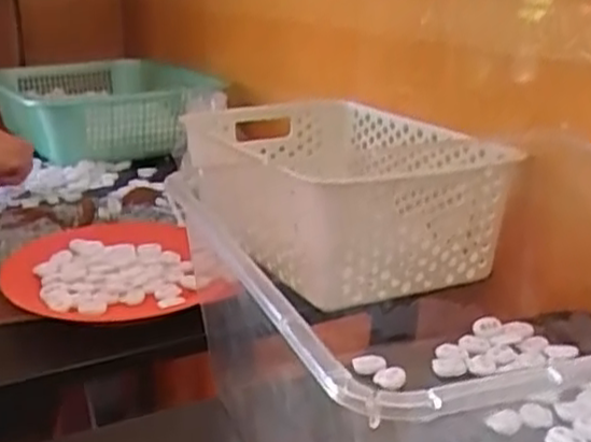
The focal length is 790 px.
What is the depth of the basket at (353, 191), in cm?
77.0
